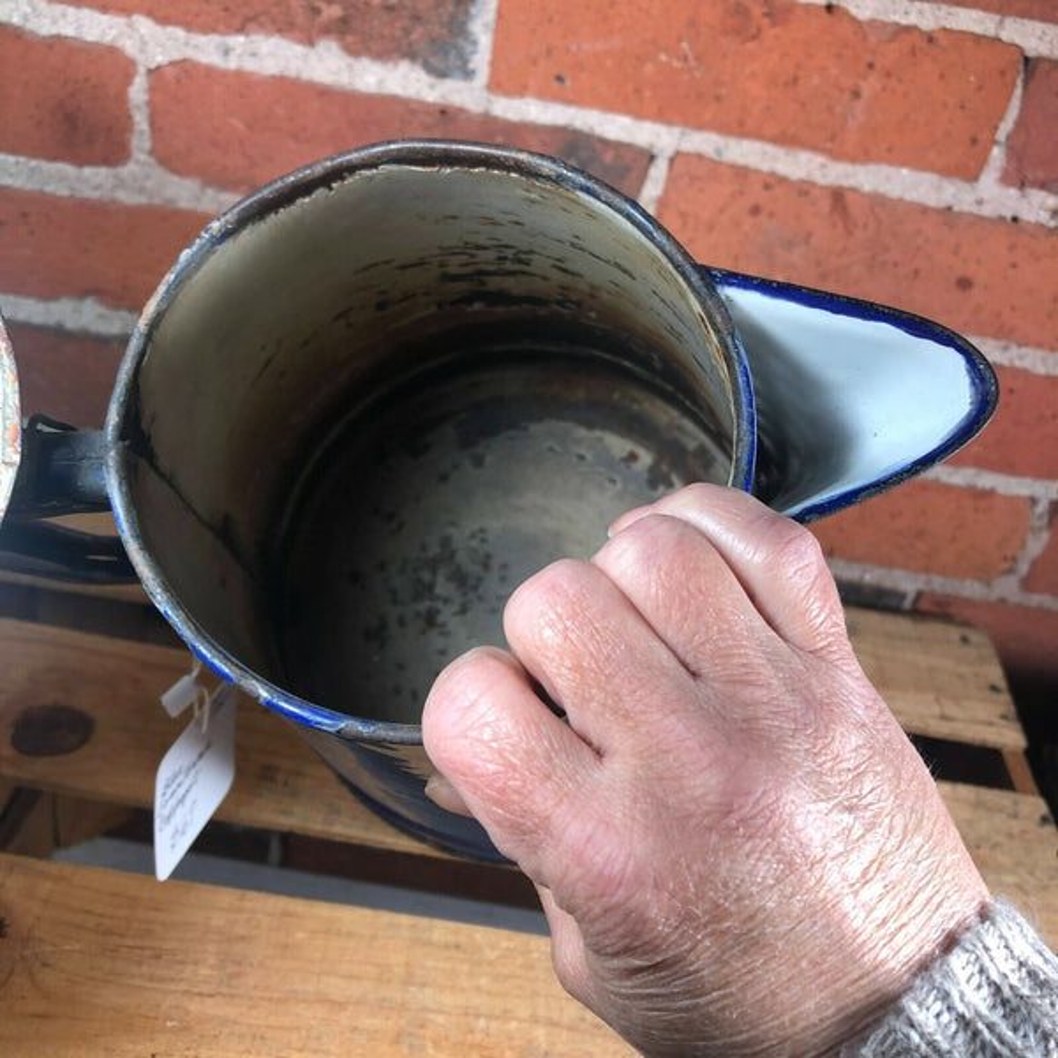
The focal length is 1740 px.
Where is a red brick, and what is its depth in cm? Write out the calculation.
Pixel: (330, 126)
Endpoints: (154, 115), (648, 154)
Apparent size = sqrt((648 - 154)**2 + (154 - 115)**2) = 496 px
Actual size ~ 21.5 cm
Depth = focal length * actual size / apparent size = 1740 * 21.5 / 496 = 75.4 cm
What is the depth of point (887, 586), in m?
0.898
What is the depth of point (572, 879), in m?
0.512
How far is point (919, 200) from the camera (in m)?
0.758
